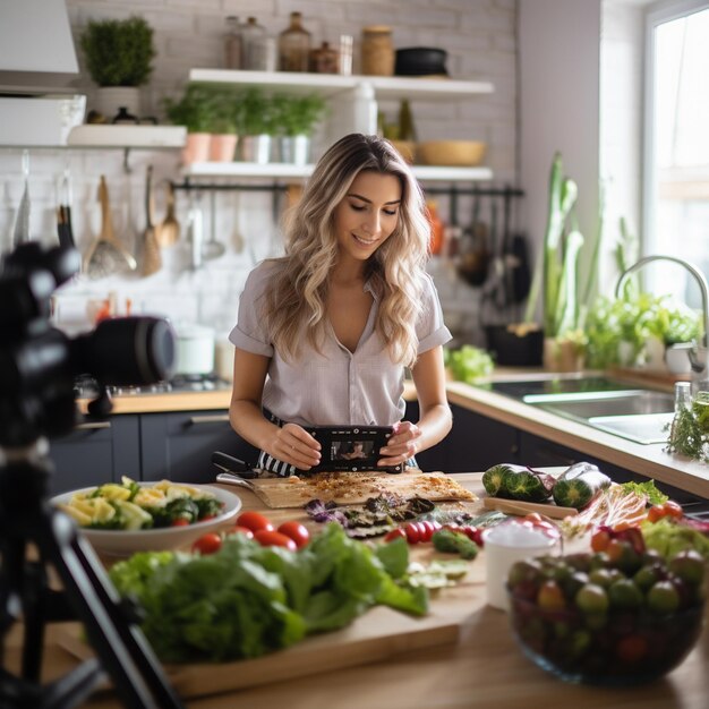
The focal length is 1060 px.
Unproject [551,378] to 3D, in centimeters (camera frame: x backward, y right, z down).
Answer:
(-412, 77, 10)

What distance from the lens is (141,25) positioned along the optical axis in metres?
4.05

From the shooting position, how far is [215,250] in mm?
4477

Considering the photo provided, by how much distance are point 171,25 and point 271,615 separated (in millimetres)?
3486

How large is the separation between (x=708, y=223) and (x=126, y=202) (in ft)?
7.64

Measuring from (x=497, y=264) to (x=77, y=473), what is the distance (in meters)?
2.13

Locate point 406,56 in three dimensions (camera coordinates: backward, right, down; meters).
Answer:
(-4.48, 0.22, -1.27)

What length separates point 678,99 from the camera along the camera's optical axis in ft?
13.8

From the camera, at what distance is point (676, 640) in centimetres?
128

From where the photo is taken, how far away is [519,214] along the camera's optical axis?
16.1 ft

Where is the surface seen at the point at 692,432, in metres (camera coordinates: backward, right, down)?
(-2.64, 0.85, 0.19)

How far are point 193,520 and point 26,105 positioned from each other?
241 cm

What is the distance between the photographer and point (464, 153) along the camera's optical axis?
4586mm

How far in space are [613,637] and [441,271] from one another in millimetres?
3647

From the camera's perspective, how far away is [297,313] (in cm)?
257

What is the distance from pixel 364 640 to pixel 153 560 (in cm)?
33

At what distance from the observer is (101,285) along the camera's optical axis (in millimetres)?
4348

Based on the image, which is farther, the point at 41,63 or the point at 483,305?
the point at 483,305

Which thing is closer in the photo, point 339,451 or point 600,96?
point 339,451

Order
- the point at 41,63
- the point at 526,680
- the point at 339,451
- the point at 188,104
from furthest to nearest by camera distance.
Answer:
the point at 188,104, the point at 41,63, the point at 339,451, the point at 526,680

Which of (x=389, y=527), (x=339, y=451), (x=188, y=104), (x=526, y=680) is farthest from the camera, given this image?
(x=188, y=104)

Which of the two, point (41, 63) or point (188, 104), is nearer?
point (41, 63)

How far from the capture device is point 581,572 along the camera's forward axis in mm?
1330
